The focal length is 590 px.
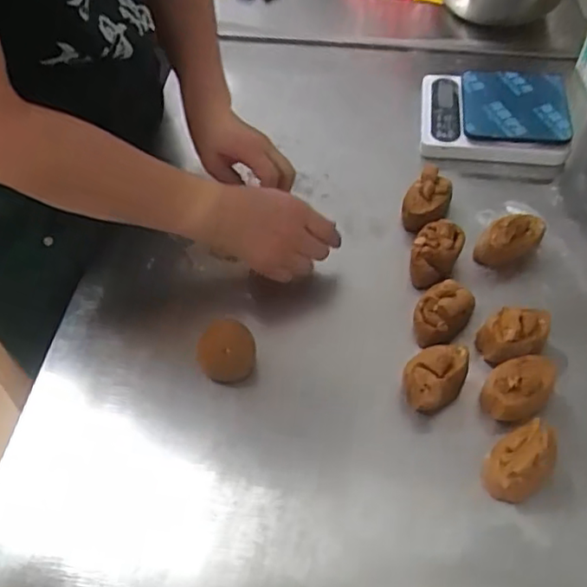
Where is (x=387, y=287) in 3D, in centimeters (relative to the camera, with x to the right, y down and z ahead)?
(10.4, -0.7, 65.6)

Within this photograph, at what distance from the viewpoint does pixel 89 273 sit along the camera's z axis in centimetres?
62.4

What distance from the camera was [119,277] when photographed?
643 mm

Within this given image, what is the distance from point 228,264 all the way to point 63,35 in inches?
10.14

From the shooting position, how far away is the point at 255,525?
47.5 centimetres

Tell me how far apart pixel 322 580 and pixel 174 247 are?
0.356 m

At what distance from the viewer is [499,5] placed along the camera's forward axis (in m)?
0.807

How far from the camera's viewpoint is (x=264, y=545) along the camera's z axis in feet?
1.519

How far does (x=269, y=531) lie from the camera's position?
473mm

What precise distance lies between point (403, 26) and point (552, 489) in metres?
0.775

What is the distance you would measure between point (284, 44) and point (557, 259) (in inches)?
19.79

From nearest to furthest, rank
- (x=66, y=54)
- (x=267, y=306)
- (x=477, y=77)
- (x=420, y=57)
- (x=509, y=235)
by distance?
(x=66, y=54)
(x=509, y=235)
(x=267, y=306)
(x=477, y=77)
(x=420, y=57)

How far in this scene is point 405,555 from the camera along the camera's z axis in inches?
17.96

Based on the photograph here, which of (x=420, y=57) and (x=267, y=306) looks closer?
(x=267, y=306)

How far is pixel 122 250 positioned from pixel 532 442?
431 mm

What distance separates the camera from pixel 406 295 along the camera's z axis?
25.85 inches

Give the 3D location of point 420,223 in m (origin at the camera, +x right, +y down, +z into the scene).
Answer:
(0.137, -0.074, 0.639)

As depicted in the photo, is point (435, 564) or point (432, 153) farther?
point (432, 153)

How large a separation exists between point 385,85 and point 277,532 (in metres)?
0.638

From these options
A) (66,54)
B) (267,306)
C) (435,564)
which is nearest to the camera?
(435,564)

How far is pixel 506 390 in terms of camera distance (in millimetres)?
496

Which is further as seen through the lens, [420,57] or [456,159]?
[420,57]

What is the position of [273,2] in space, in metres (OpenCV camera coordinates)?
(-0.030, -0.445, 0.937)
